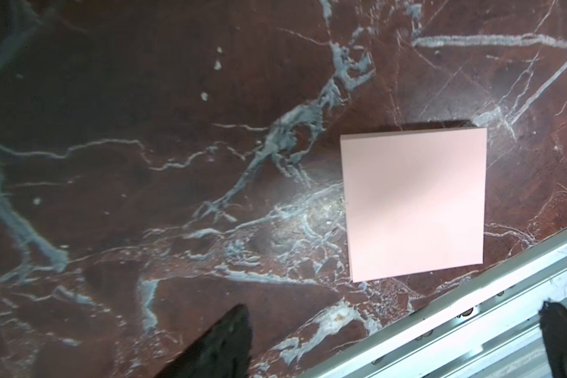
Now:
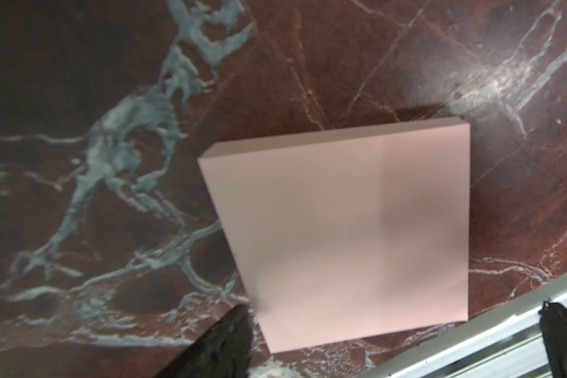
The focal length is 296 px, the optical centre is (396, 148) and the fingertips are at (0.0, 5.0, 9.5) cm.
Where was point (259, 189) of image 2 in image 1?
[369, 161]
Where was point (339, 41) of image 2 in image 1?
[417, 81]
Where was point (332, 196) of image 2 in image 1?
[408, 168]
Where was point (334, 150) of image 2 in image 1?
[413, 140]
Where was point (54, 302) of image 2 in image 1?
[212, 241]
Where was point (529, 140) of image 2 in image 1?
[518, 143]
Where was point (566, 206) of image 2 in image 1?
[541, 188]
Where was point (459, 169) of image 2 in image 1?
[480, 155]
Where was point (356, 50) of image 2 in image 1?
[425, 86]
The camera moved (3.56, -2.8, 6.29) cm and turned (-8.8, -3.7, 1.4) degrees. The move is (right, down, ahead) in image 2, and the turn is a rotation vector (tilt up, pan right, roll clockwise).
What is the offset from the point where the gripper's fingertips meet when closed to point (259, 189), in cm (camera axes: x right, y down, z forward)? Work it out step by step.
Match in image 1: (369, 161)
Lens distortion: small
Corrected for the turn = (369, 161) rotated by (8.8, 3.7, -1.4) degrees = (388, 116)
Disparity in x = 388 − 259 = 129 px
Pixels from centre = 388 − 396 = -8 px
Depth = (focal length × move right − pixels from centre × move ahead) ÷ disparity = (296 × 3.56 − (-8) × 6.29) ÷ 129 = (1053.76 − (-50.32)) ÷ 129 = 1104.08 ÷ 129 = 8.6 cm
Right of the camera = (x − centre x) × depth ÷ focal length = (259 − 396) × 8.6 ÷ 296 = -4.0 cm
Down from the camera = (y − centre y) × depth ÷ focal length = (189 − 148) × 8.6 ÷ 296 = 1.2 cm
Offset = (right, down, depth) − fingertips = (-4.0, 1.2, 8.6) − (0.0, 5.0, 9.5) = (-4.0, -3.8, -0.9) cm
Between the fingers? no
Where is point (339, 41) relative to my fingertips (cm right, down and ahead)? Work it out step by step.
Match in image 1: (417, 81)
Lens distortion: small
Corrected for the turn = (417, 81) rotated by (8.8, 3.7, -1.4) degrees = (436, 30)
Disparity in x = 436 − 339 = 97 px
Pixels from centre = 436 − 396 = 40 px
Depth = (focal length × move right − pixels from centre × move ahead) ÷ disparity = (296 × 3.56 − 40 × 6.29) ÷ 97 = (1053.76 − 251.6) ÷ 97 = 802.16 ÷ 97 = 8.3 cm
Right of the camera ≈ -1.6 cm
Down from the camera ≈ -2.8 cm
Offset = (right, down, depth) − fingertips = (-1.6, -2.8, 8.3) − (0.0, 5.0, 9.5) = (-1.6, -7.8, -1.2) cm
Between the fingers? no
